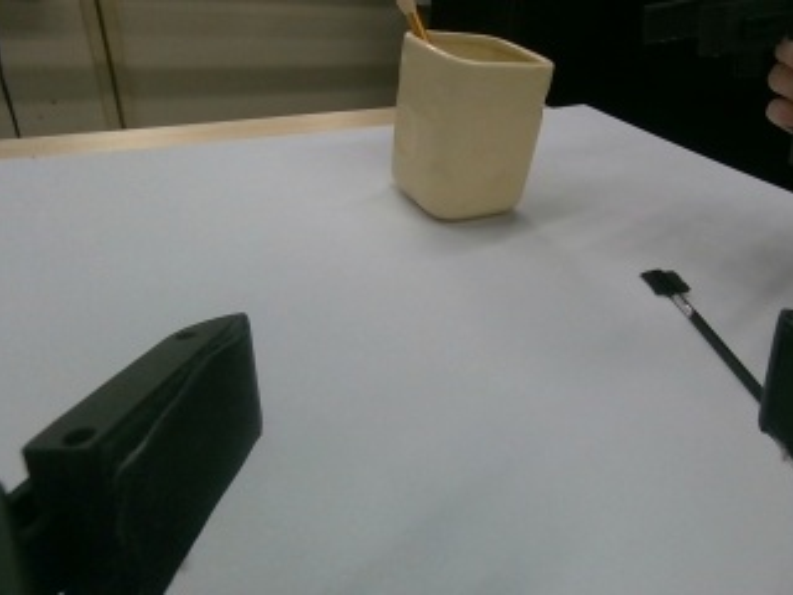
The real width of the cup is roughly 9.9 centimetres.
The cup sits 32.1 centimetres from the camera.
